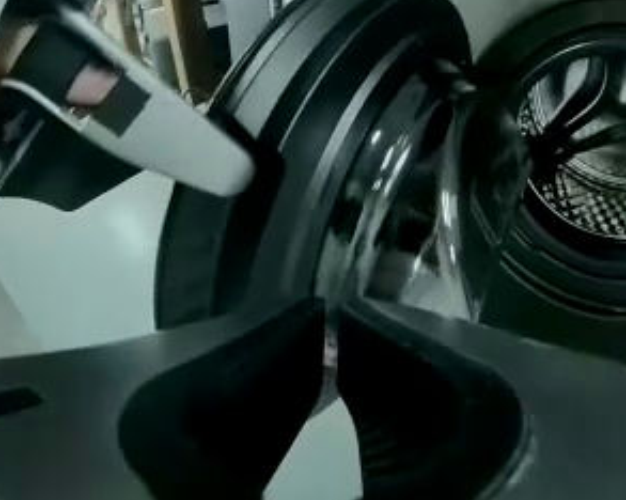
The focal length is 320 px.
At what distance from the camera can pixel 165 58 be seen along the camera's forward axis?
1.51 m

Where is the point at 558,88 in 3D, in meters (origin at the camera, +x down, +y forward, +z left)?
(-0.366, 0.620, -0.633)

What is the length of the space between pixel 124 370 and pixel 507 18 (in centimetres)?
50.8

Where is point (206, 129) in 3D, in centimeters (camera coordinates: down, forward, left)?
(-4.5, 11.8, 4.3)

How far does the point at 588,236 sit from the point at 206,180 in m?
0.64

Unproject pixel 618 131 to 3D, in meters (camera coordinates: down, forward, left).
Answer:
(-0.233, 0.577, -0.764)

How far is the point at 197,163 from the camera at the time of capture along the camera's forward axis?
125 millimetres

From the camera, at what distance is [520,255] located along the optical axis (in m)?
0.55

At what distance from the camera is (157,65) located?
1.58 metres

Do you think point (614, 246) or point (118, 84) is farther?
point (614, 246)

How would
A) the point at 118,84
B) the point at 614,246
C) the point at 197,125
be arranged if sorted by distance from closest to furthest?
1. the point at 118,84
2. the point at 197,125
3. the point at 614,246

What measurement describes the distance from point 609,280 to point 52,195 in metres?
0.70

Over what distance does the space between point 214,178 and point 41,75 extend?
0.252 ft

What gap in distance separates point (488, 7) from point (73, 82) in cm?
48.9

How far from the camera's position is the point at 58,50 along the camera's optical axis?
7.7 cm

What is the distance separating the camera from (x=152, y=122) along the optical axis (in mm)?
106

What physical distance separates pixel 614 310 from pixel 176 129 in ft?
2.20

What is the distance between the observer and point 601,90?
546 mm

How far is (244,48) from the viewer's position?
0.89m

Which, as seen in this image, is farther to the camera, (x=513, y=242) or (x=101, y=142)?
(x=513, y=242)

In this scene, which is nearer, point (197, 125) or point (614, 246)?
point (197, 125)

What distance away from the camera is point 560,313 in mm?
521

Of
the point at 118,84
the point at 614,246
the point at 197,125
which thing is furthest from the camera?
the point at 614,246
